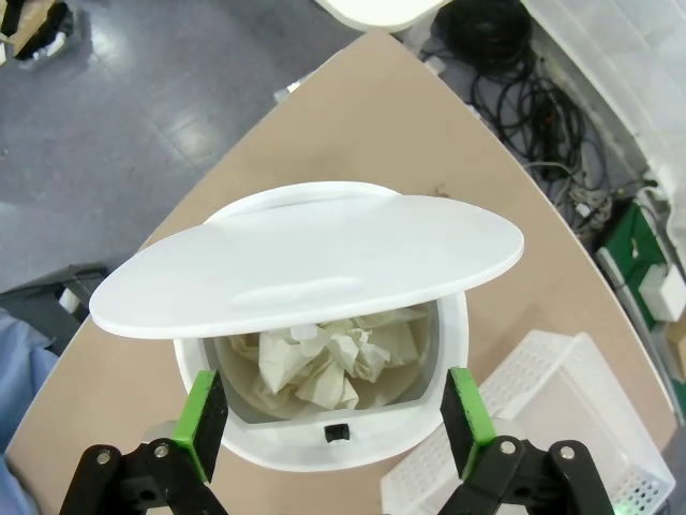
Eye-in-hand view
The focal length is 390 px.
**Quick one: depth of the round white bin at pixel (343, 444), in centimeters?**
approximately 17.3cm

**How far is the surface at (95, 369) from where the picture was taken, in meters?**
approximately 0.290m

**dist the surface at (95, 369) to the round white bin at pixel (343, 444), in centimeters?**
approximately 25.0cm

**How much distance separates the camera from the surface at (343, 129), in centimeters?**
approximately 29.3cm

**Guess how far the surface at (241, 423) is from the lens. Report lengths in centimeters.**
approximately 17.3cm

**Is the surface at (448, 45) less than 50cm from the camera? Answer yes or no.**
no

